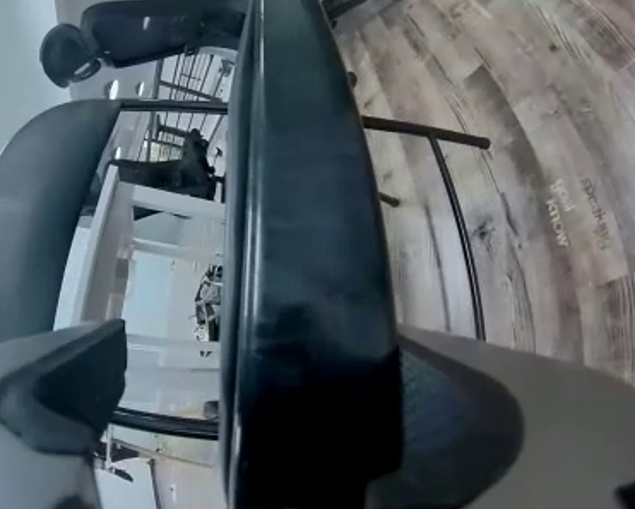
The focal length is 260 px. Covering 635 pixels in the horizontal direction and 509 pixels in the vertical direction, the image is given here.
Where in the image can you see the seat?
(312, 281)

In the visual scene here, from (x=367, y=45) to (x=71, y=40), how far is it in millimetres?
1054

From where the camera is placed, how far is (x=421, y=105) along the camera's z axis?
66.7 cm

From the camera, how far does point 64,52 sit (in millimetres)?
363

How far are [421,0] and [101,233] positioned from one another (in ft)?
3.950

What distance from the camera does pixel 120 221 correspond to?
0.560 m

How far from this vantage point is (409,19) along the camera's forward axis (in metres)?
0.659

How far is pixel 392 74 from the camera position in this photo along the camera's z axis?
29.29 inches

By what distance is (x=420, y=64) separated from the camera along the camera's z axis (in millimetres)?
656

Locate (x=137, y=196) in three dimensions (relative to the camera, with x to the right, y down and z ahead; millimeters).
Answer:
(-509, -154, 605)

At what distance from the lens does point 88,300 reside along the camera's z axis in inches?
18.35

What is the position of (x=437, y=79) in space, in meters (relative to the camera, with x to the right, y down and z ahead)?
(0.361, -0.451, 0.620)

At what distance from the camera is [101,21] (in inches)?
13.20

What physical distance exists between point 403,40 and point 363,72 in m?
0.201
